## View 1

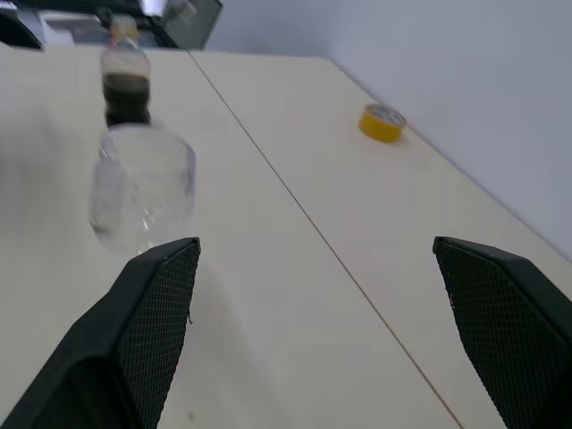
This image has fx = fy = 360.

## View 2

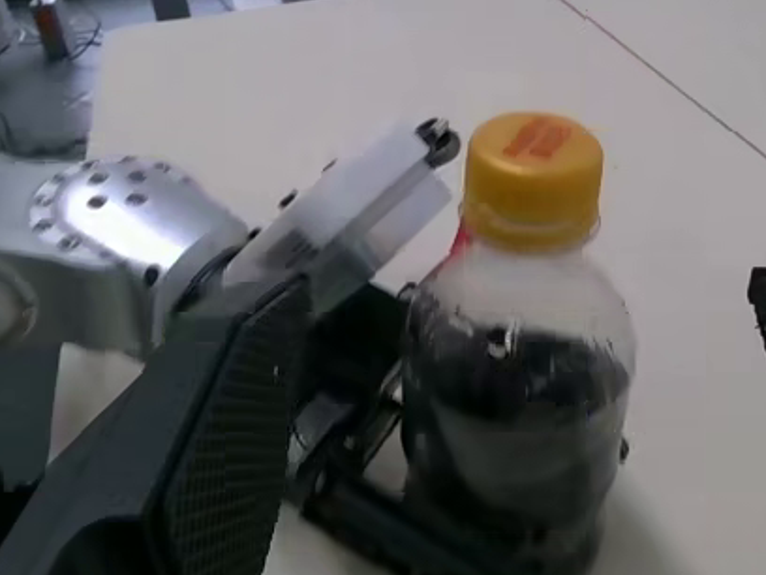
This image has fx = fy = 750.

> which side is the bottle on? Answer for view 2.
Right.
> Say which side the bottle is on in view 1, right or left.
Left.
